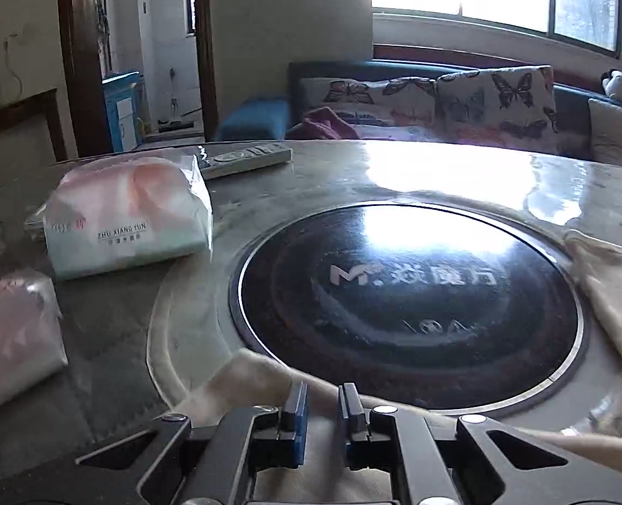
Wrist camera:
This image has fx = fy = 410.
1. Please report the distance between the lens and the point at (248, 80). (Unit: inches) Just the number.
72.7
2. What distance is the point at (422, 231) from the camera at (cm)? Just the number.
31.4
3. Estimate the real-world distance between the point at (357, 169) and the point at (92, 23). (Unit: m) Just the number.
2.250
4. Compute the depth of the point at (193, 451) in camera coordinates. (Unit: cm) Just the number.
8.7
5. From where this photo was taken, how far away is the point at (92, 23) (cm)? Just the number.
179.8
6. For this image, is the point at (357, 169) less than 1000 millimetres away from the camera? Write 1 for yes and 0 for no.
1
